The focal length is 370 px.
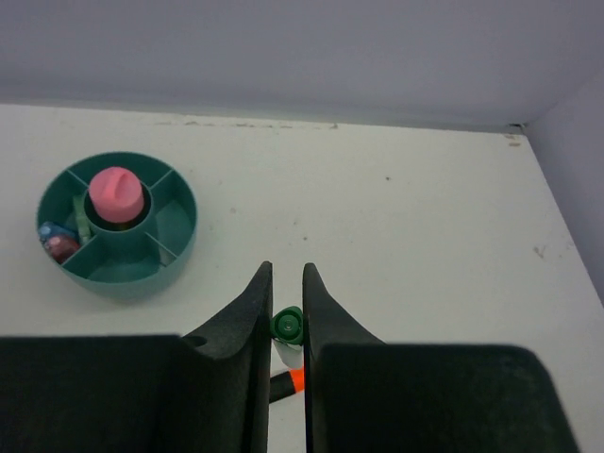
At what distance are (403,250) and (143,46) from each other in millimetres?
458

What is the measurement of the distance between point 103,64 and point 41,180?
17.2cm

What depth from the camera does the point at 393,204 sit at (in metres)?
0.598

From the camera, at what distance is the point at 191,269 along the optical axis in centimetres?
46.2

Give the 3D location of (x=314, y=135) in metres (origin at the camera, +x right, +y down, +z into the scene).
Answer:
(0.011, -0.155, 0.608)

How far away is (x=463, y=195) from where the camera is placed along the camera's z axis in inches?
25.68

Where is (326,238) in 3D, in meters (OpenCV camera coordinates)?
(0.026, 0.013, 0.537)

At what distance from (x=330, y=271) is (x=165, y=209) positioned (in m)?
0.233

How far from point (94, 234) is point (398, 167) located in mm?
471

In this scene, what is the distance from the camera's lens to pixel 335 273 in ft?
1.698

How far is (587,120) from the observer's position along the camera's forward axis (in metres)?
0.699

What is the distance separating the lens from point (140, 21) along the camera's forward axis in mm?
435

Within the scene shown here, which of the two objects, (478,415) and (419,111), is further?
(419,111)

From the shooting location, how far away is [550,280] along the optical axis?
2.079 ft

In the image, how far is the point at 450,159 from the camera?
2.226 ft

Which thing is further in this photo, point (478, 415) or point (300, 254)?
point (300, 254)

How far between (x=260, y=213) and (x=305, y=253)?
0.085 m

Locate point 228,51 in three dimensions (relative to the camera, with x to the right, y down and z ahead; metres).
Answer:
(-0.108, -0.243, 0.498)

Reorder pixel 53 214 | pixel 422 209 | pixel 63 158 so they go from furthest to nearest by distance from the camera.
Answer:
pixel 422 209, pixel 63 158, pixel 53 214

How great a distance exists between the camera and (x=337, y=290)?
508mm

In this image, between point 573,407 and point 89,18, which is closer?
point 89,18

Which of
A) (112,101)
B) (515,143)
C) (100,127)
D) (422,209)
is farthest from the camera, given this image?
(515,143)

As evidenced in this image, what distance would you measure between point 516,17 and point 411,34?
0.511 ft
